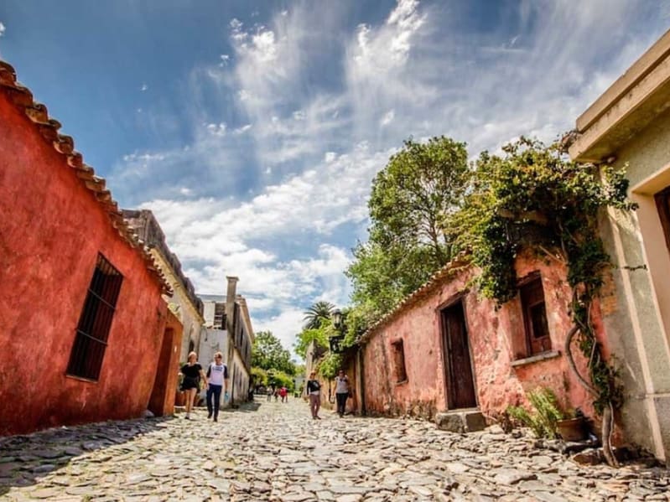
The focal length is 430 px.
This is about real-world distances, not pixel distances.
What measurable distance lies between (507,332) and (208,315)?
2095 centimetres

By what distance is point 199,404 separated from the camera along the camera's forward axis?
16577 mm

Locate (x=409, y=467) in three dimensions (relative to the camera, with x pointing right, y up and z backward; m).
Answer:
(0.79, -2.28, -4.52)

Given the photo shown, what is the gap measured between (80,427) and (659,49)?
329 inches

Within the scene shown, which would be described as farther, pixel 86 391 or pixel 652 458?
pixel 86 391

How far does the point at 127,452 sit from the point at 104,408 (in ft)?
10.1

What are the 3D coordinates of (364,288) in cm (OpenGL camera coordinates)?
(146, -185, -2105)

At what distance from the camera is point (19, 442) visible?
457 cm

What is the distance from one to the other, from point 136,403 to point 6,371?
4.63m

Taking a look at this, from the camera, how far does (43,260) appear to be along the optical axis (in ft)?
17.2

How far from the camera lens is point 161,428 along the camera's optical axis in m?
7.46

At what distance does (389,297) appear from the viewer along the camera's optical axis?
783 inches

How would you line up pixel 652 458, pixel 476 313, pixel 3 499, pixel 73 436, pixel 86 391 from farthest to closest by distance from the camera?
pixel 476 313
pixel 86 391
pixel 73 436
pixel 652 458
pixel 3 499

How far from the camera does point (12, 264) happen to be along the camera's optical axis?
4.67 m

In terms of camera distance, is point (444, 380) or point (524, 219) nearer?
point (524, 219)

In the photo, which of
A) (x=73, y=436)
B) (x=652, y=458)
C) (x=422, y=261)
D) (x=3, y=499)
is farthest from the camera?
(x=422, y=261)

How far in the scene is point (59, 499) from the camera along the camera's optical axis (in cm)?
290

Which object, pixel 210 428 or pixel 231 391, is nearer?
pixel 210 428

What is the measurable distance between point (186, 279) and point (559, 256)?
14770 mm

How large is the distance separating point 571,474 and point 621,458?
2.14 ft

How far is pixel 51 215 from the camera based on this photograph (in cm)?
535

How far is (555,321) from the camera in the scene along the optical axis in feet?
19.0

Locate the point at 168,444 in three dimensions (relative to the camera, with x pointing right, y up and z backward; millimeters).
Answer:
(-2186, -2542, -5632)
